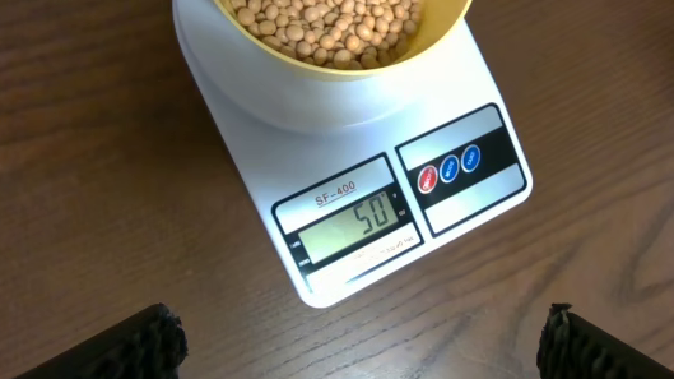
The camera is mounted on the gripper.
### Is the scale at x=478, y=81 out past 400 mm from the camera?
Nope

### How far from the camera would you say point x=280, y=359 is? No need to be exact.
231 mm

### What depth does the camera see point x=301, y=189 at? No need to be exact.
218 mm

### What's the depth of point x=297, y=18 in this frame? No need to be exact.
197 mm

